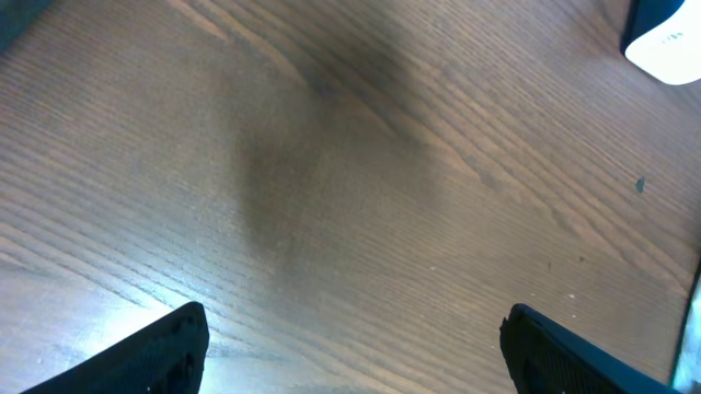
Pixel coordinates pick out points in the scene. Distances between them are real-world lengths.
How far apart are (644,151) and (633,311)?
162mm

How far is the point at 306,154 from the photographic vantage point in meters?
0.256

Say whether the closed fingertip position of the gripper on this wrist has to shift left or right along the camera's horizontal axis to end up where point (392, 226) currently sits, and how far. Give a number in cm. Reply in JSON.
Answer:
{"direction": "right", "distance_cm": 3.1}

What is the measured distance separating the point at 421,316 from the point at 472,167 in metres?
0.128

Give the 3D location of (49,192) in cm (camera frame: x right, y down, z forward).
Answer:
(-18.0, -0.3, 20.8)

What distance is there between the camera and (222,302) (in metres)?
0.232

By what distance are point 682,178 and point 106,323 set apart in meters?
0.536

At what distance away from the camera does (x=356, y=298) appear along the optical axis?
25.9cm

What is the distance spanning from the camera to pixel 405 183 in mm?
278

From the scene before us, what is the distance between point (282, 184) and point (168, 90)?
3.78 inches

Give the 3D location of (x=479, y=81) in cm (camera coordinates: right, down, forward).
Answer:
(10.9, -10.1, 30.8)

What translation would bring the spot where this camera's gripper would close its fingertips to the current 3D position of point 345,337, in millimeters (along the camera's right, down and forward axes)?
(-5, 66, 159)

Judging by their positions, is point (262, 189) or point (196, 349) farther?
point (262, 189)

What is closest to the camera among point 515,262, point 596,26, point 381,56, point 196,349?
point 196,349

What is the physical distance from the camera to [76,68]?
8.57 inches

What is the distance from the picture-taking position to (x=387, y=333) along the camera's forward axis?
10.39 inches

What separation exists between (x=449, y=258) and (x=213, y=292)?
0.177m

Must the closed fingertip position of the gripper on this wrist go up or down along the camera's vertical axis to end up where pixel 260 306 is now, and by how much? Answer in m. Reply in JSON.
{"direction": "down", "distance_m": 0.040}

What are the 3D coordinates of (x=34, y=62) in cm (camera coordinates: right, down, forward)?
(-19.2, -8.1, 21.2)

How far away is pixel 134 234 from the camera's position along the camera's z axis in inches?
8.65

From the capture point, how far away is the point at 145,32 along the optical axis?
231mm

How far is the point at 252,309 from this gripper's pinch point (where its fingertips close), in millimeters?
162

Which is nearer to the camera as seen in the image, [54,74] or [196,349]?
[196,349]

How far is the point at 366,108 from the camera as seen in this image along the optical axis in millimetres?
273

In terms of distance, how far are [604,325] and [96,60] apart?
45.7cm

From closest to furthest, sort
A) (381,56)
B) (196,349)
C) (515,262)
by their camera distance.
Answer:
(196,349)
(381,56)
(515,262)
